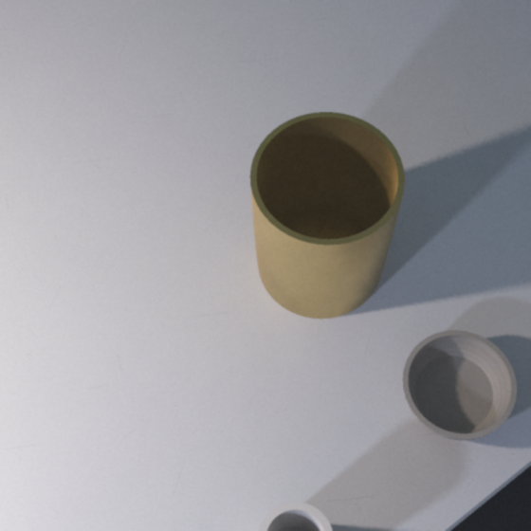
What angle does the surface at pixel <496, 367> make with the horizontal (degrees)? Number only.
71
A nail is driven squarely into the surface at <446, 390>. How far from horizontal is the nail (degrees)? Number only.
90
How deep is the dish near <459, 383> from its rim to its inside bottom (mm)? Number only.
22
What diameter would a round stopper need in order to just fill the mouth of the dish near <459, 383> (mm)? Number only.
70
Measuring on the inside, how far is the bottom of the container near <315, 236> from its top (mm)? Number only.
121
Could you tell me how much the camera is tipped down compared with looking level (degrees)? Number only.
65
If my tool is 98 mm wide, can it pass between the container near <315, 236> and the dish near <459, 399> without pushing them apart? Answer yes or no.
no
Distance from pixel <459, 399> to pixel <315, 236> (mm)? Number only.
162
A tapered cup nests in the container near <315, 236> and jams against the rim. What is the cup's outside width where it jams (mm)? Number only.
89
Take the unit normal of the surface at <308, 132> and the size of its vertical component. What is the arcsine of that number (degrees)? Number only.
0
